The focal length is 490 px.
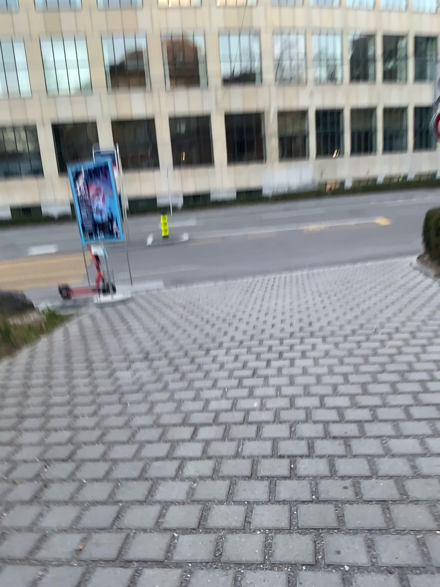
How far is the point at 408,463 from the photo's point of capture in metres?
2.44

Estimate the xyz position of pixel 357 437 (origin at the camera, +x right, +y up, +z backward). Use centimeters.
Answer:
(77, -84, -272)

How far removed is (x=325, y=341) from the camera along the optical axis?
4.46 meters

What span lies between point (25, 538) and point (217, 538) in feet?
2.83

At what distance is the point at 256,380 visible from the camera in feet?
12.2

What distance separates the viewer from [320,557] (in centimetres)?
186

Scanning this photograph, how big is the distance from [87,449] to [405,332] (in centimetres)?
298

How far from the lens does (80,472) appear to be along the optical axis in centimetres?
264

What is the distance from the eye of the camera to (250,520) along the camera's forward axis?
6.93ft

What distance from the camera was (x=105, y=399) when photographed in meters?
3.64

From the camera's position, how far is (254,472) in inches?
97.6

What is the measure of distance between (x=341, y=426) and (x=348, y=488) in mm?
615

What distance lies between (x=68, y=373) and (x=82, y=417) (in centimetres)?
101

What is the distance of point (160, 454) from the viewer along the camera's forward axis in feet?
9.06

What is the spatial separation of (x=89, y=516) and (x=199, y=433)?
869mm

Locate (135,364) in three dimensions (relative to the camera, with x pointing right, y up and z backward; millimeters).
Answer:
(-750, -694, -4387)

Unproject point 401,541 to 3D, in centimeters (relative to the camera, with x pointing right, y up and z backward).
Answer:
(71, -99, -192)
